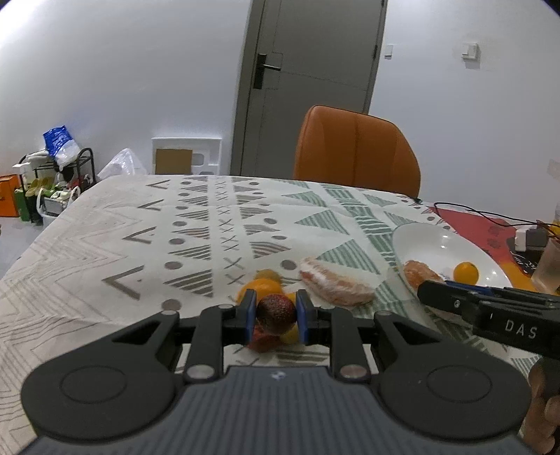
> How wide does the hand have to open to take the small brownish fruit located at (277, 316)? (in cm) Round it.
2
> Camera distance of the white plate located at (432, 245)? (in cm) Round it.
34
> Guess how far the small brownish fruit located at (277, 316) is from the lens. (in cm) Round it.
13
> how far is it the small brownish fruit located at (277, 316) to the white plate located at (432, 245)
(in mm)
321
